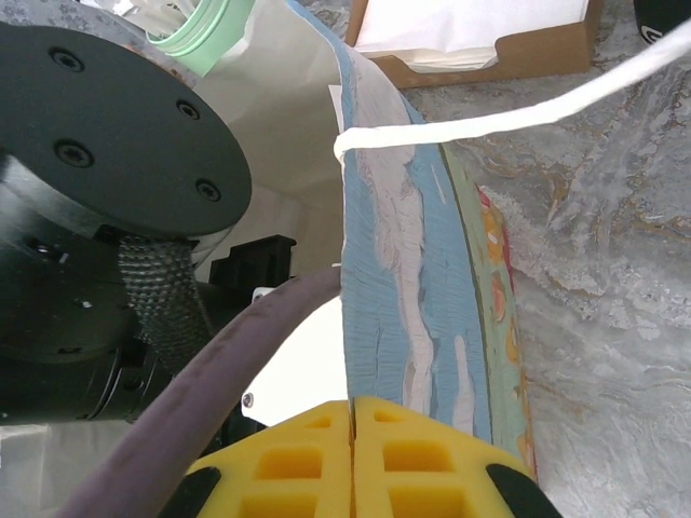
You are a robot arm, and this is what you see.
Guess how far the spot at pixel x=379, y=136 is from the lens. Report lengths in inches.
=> 3.9in or so.
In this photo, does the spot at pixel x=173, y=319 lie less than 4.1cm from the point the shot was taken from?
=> no
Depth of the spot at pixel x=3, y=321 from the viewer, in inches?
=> Its depth is about 3.7in.
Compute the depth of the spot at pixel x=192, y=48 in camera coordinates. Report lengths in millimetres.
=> Somewhere near 401mm.
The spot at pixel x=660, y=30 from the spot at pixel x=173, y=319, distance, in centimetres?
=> Approximately 35.2cm.
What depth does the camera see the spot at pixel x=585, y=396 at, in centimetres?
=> 28.4cm.
